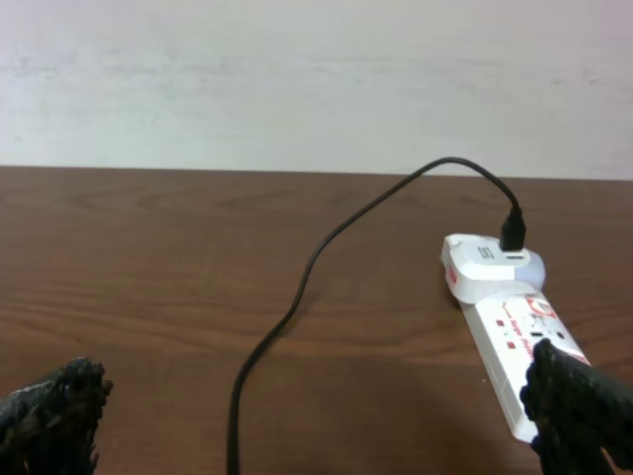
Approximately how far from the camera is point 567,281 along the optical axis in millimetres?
408

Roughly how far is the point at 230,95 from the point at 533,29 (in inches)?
15.17

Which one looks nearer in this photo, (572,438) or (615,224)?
(572,438)

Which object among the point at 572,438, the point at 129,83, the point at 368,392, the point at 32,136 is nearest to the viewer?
the point at 572,438

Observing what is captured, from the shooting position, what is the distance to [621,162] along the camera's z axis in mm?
607

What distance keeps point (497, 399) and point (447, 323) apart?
75 mm

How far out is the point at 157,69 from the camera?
55.0 cm

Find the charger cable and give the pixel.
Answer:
(303, 280)

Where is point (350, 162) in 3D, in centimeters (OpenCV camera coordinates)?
(4.7, -10.6, 61.2)

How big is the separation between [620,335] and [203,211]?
0.43 meters

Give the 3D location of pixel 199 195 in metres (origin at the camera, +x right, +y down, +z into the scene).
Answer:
(-0.151, -0.054, 0.550)

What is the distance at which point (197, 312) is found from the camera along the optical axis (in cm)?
36.1

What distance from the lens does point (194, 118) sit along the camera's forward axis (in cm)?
58.3

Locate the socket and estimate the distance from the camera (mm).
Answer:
[516,323], 318 mm

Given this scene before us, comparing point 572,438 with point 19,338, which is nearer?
point 572,438

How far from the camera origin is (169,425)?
0.880ft

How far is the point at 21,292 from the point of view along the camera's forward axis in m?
0.38

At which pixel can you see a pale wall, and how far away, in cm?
[281,79], 55.5 cm

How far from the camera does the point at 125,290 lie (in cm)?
38.2

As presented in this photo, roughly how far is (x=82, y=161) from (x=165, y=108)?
160mm
